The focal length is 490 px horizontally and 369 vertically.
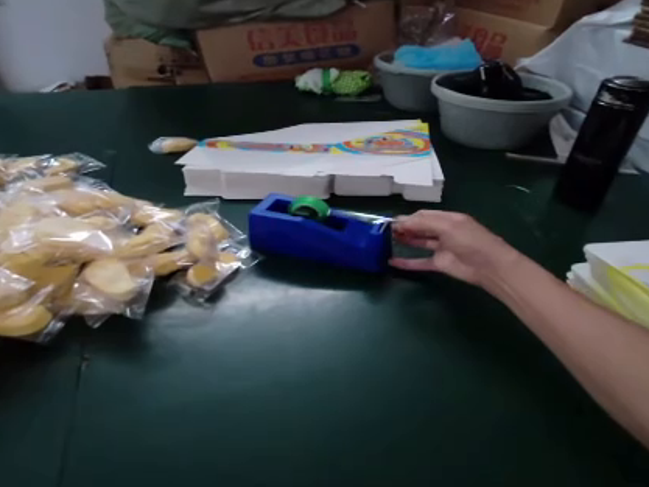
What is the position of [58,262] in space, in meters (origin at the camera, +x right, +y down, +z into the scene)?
(-0.248, 0.022, 0.470)

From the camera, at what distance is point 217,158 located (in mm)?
669

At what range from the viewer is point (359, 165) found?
64.3 centimetres

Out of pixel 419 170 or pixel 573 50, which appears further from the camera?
pixel 573 50

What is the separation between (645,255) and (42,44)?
2.134 m

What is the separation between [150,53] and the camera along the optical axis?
1.357 metres

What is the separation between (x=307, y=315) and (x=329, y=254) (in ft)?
0.275

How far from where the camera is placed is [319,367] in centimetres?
42.5

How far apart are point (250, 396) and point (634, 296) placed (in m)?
0.333

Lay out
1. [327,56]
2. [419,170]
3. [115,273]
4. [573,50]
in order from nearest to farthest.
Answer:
[115,273] < [419,170] < [573,50] < [327,56]

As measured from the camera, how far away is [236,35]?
3.369 ft

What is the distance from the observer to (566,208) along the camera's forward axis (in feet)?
2.112

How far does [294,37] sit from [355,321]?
0.944 metres

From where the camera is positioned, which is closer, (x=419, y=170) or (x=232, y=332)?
(x=232, y=332)

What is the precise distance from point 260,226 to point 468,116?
45.6 centimetres

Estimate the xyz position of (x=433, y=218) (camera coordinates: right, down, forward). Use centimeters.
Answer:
(10.1, -3.1, 45.2)

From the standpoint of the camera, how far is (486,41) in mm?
934

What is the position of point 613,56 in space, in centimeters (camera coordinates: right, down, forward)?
(46.2, -39.2, 71.0)

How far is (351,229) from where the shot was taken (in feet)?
1.639

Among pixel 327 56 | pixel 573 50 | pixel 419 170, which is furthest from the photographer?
pixel 327 56

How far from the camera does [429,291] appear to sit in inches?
19.38

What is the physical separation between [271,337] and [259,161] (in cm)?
33.4

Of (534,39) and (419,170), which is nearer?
(419,170)
